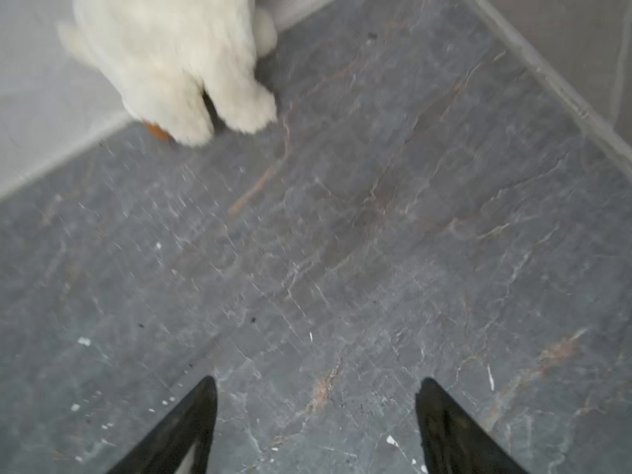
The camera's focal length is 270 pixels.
Camera-wise, pixel <137, 346> or pixel <441, 450>, which is closer?
Answer: pixel <441, 450>
Report the depth value at pixel <10, 322>.
Answer: approx. 29.4 centimetres
Distance from camera to pixel <59, 36> minus distance to pixel <621, 156>: what is it?
Answer: approx. 4.3 centimetres
distance from camera to pixel <191, 423>?
Answer: approx. 6.8 centimetres
At what distance from the camera does pixel <163, 78> appear?
Answer: approx. 21.2 centimetres
Distance from pixel <59, 36> to pixel <137, 346>?
Answer: approx. 27.5 centimetres
